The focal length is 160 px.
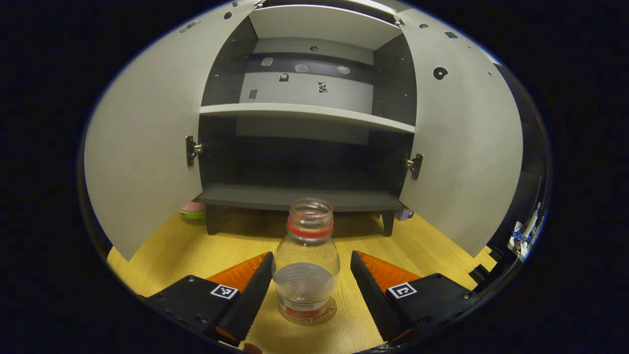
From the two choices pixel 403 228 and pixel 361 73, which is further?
pixel 361 73

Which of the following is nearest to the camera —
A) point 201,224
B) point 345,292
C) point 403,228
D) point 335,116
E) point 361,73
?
point 345,292

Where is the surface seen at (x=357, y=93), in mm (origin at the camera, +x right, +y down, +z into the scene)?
(170, -371, 495)

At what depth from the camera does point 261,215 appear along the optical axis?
1.358 ft

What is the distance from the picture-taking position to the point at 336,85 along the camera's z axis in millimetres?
479

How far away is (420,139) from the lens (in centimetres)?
26.7

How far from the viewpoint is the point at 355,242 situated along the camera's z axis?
342mm

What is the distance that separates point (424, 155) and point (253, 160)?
50.2 centimetres

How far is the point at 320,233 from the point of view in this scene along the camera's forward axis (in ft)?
0.330

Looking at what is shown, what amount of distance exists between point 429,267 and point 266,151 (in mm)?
613

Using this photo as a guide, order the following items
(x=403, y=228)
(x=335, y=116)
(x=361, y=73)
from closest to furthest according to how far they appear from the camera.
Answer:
1. (x=335, y=116)
2. (x=403, y=228)
3. (x=361, y=73)

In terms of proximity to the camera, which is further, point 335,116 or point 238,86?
point 238,86

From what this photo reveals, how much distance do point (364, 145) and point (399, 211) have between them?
28.8 cm

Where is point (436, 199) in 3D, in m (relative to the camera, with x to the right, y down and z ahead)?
(0.223, 0.042, 0.219)

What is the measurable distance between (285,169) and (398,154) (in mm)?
336

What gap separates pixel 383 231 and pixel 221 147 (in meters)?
0.515

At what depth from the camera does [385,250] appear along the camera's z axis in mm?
313

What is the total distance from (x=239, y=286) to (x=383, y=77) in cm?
66.9

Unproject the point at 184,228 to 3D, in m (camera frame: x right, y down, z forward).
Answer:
(-0.336, 0.145, 0.286)

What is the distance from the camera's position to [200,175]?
0.873 ft

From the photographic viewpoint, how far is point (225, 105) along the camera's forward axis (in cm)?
22.8

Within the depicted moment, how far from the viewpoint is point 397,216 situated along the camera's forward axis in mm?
450

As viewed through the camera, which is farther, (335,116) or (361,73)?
(361,73)
